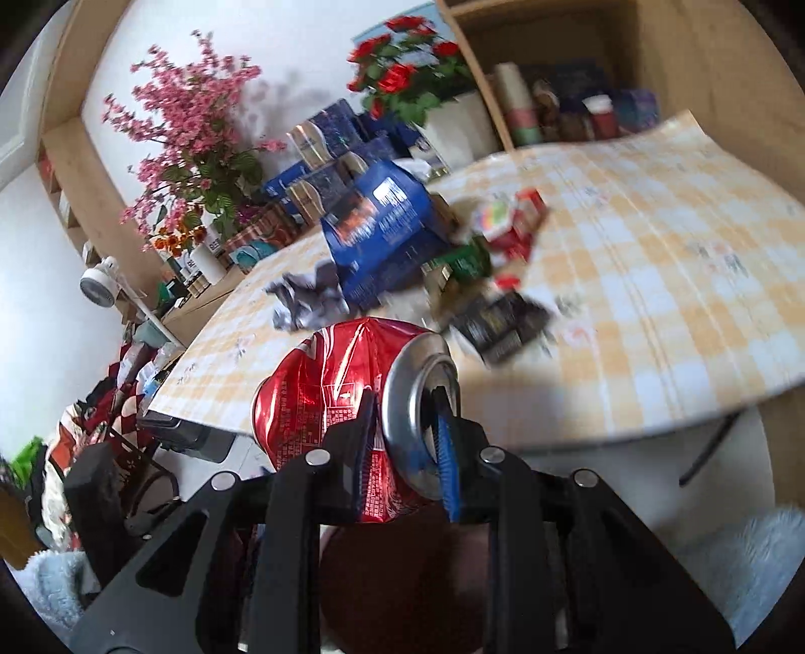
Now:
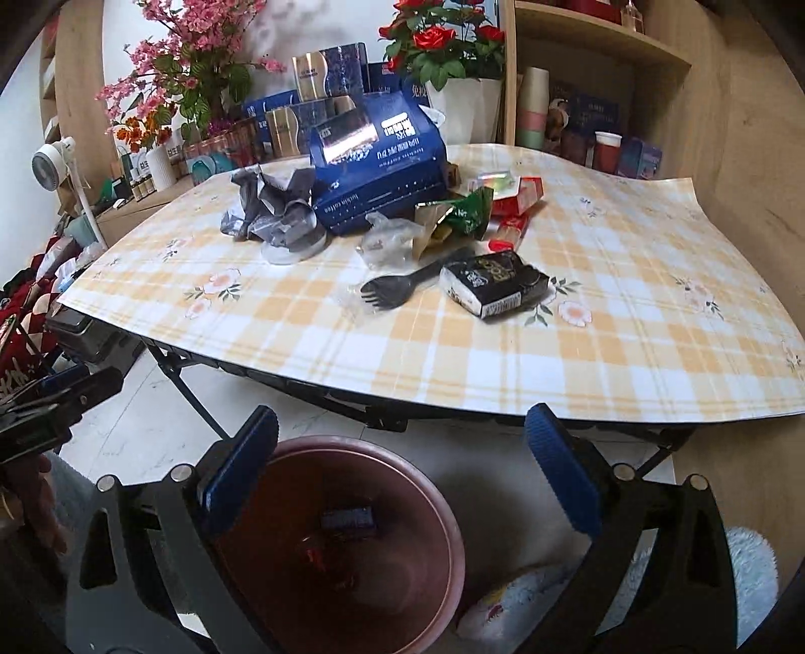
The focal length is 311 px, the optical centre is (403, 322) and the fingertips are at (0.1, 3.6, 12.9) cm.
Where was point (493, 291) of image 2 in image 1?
[494, 342]
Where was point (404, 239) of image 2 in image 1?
[417, 309]
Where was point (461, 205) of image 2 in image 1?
[461, 257]
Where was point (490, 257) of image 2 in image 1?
[492, 305]
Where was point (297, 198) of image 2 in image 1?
[327, 288]
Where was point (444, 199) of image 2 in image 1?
[448, 253]
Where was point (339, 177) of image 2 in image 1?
[356, 258]
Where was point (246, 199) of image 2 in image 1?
[285, 300]
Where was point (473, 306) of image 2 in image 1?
[478, 360]
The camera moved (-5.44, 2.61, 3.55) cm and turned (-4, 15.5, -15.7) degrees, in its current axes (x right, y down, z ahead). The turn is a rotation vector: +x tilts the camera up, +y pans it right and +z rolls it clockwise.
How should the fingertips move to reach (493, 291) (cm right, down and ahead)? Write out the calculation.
In image 1: (494, 342)
Lens distortion: small
Without the rotation = (494, 342) rotated by (4, -15.5, 15.7) degrees = (403, 332)
Shift in x = 403 - 493 = -90 px
Pixels from centre = 403 - 403 = 0 px
Depth = (focal length * move right - pixels from centre * move ahead) / shift = (311 * (-5.44) - 0 * 3.55) / (-90) = (-1691.84 - 0) / (-90) = -1691.84 / (-90) = 18.8 cm
Right of the camera ~ 5.6 cm
Down from the camera ~ -2.0 cm
Offset = (right, down, depth) - fingertips = (5.6, -2.0, 18.8) - (0.1, 3.6, 12.9) = (5.5, -5.6, 5.9) cm
Between the fingers? no
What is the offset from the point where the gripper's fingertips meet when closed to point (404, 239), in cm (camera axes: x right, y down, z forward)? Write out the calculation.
In image 1: (417, 309)
Lens distortion: small
Without the rotation = (417, 309) rotated by (4, -15.5, 15.7) degrees = (339, 279)
Shift in x = 339 - 404 = -65 px
Pixels from centre = 339 - 403 = -64 px
Depth = (focal length * move right - pixels from centre * move ahead) / shift = (311 * (-5.44) - (-64) * 3.55) / (-65) = (-1691.84 - (-227.2)) / (-65) = -1464.64 / (-65) = 22.5 cm
Right of the camera ~ 0.1 cm
Down from the camera ~ -6.2 cm
Offset = (right, down, depth) - fingertips = (0.1, -6.2, 22.5) - (0.1, 3.6, 12.9) = (0.0, -9.8, 9.6) cm
Between the fingers? no
